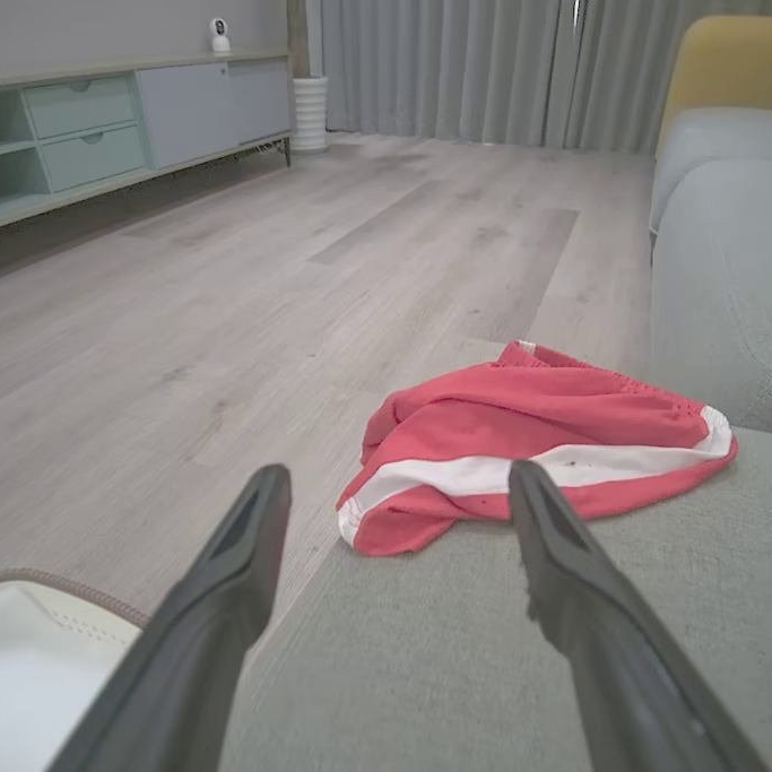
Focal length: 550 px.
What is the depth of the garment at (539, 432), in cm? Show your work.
Physical size ≈ 22.9 cm
Endpoints: (360, 465), (702, 403)
Size in pixels = √((702 - 360)² + (465 - 403)²) = 348 px
Distance = focal length × physical size / size in pixels = 550 × 22.9 / 348 = 36.2 cm
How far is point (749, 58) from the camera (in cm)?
207.1
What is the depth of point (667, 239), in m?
1.155
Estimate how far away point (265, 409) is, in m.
1.056
